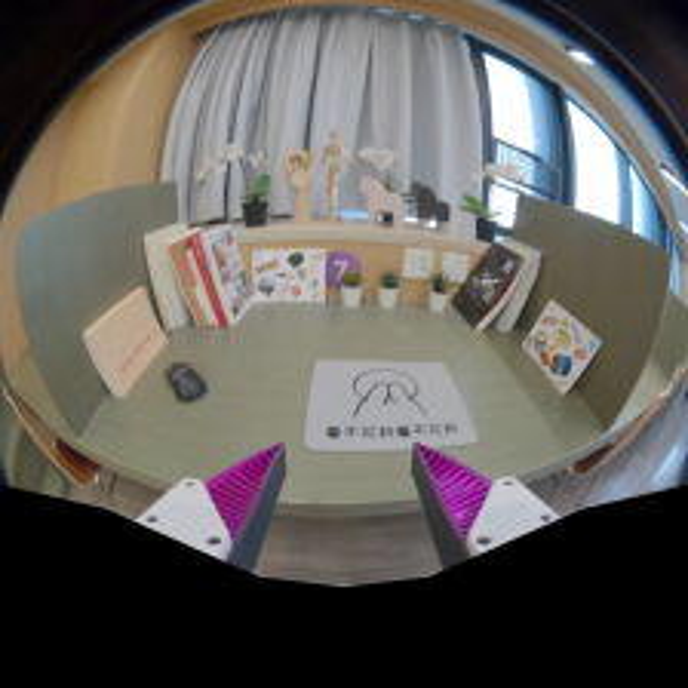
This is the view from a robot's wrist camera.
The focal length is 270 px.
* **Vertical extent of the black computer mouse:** 3.9 cm
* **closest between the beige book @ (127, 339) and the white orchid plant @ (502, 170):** the beige book
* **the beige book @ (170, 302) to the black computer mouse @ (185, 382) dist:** 30.6 cm
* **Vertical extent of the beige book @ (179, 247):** 22.2 cm
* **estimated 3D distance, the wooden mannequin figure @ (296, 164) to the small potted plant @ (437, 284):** 52.7 cm
